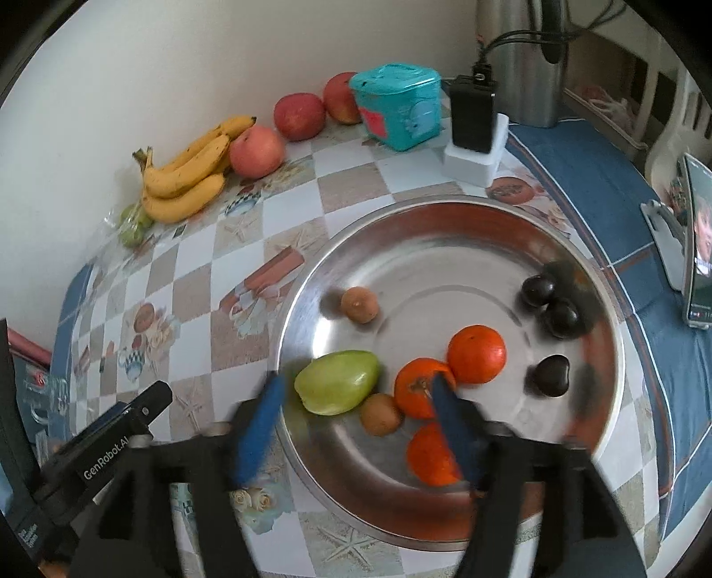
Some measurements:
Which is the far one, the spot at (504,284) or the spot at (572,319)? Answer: spot at (504,284)
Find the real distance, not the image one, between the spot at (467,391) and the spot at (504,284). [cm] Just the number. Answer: 8
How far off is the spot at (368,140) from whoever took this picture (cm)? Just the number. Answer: 29
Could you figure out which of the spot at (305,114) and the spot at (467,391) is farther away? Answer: spot at (305,114)
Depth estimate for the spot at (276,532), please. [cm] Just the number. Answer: 15
